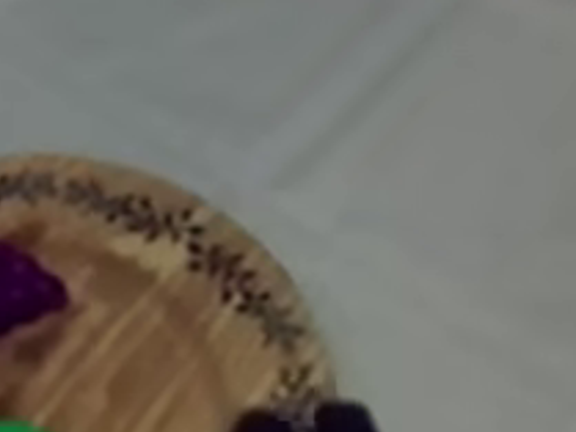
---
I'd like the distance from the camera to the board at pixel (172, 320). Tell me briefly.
Roughly 49.7 centimetres.
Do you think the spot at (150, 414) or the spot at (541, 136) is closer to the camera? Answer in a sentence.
I'd say the spot at (150, 414).
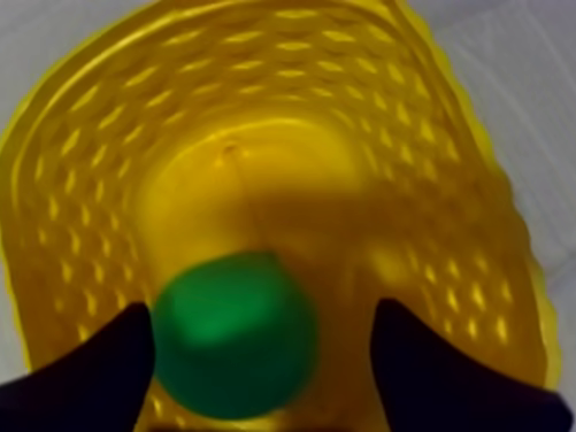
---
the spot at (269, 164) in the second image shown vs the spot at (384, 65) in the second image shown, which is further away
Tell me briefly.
The spot at (269, 164) in the second image shown.
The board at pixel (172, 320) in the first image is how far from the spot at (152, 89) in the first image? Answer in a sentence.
That's roughly 14.5 centimetres.
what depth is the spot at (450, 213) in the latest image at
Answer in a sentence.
I'd say 18.1 centimetres.
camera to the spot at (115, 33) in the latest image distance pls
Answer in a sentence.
I'd say 15.7 centimetres.
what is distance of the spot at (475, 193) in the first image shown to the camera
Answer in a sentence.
Its depth is about 53.6 centimetres.
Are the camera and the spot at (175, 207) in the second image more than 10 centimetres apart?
yes
